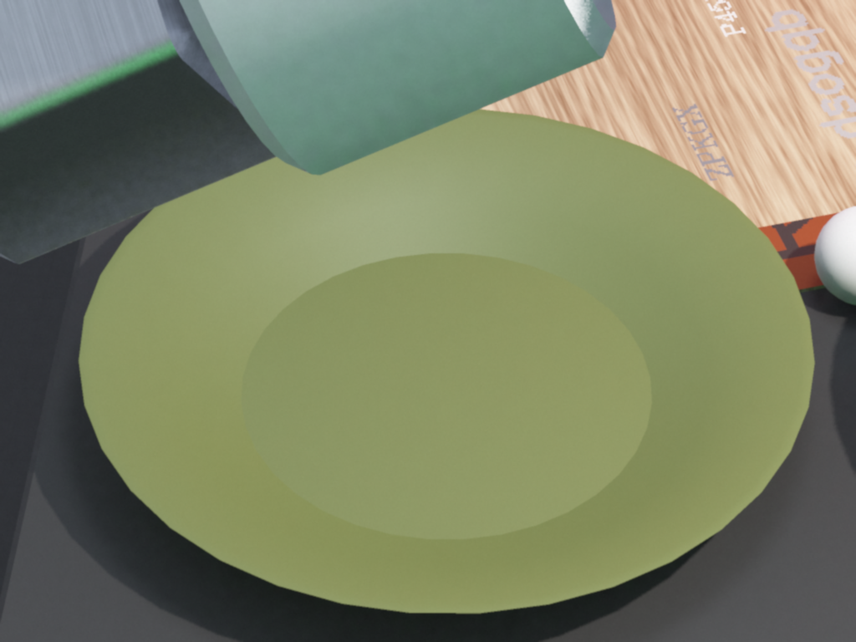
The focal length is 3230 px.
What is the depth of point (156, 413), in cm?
82.7
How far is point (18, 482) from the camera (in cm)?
206.0
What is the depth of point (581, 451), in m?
0.831
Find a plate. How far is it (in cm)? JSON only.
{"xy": [450, 367], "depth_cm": 85.4}
